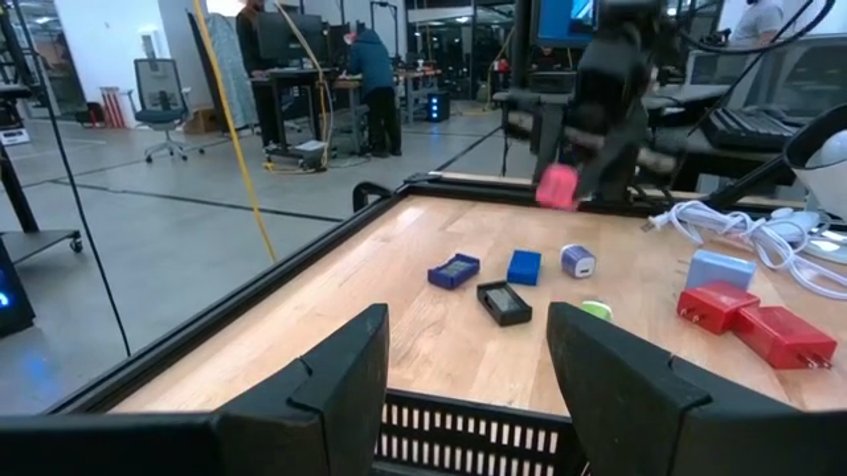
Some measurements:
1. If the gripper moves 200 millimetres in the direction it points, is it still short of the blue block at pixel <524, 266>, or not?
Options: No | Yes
Yes
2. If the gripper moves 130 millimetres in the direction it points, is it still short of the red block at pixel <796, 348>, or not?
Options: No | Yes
Yes
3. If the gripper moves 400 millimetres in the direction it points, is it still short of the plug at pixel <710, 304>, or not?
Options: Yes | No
No
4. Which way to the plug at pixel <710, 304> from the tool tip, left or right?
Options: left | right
right
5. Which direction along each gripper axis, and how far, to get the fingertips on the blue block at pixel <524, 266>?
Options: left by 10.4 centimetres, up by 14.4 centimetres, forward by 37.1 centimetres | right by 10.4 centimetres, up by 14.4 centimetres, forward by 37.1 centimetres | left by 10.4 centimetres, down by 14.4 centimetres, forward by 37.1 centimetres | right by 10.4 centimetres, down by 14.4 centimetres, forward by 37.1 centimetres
right by 10.4 centimetres, down by 14.4 centimetres, forward by 37.1 centimetres
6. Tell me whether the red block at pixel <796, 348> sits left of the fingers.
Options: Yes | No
No
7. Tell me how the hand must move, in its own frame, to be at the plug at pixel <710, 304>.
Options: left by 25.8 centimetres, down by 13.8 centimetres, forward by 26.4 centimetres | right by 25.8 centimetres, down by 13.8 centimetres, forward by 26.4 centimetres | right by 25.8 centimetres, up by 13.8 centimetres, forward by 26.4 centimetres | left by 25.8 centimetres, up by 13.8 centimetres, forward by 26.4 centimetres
right by 25.8 centimetres, down by 13.8 centimetres, forward by 26.4 centimetres
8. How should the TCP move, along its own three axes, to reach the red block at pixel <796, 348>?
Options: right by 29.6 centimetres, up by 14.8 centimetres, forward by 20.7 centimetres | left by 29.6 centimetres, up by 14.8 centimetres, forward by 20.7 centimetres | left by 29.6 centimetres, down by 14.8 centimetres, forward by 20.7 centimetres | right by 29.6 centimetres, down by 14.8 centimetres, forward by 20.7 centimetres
right by 29.6 centimetres, down by 14.8 centimetres, forward by 20.7 centimetres
